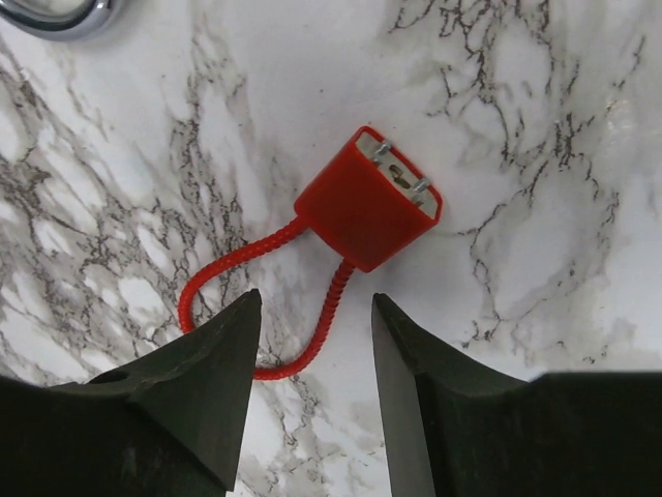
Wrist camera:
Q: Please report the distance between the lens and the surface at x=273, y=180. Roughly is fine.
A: 14cm
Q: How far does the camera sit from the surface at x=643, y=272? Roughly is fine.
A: 13cm
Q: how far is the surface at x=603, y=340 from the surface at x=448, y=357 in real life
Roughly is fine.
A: 10cm
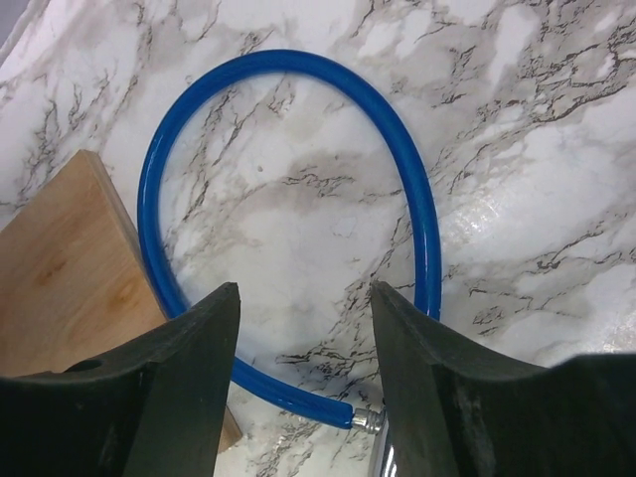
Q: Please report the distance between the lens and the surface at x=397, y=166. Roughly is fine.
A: 21cm
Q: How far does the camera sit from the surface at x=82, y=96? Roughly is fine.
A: 29cm
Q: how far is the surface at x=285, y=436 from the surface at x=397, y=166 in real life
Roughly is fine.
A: 16cm
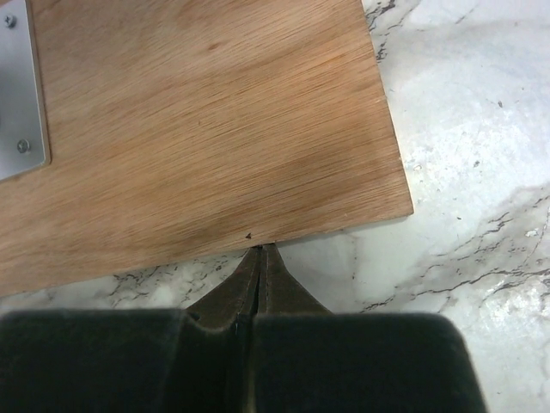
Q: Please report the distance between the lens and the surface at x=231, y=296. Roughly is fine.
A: 9cm
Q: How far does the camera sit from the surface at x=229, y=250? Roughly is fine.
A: 15cm
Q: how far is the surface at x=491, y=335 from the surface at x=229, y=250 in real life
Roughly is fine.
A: 11cm
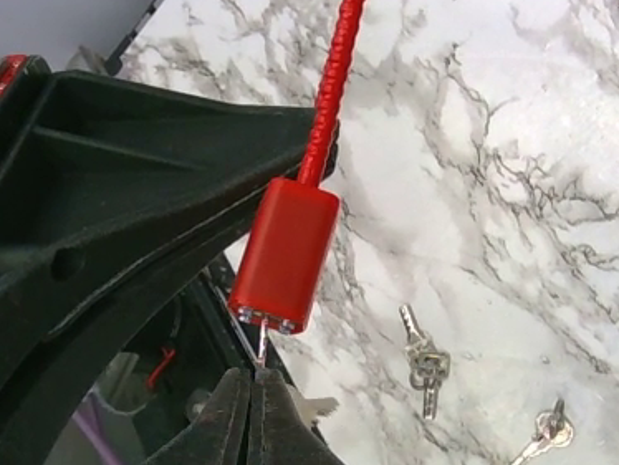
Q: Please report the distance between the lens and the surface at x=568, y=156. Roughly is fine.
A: 37cm
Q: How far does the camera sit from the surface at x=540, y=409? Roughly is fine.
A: 36cm
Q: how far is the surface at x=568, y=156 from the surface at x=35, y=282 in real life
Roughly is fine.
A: 31cm
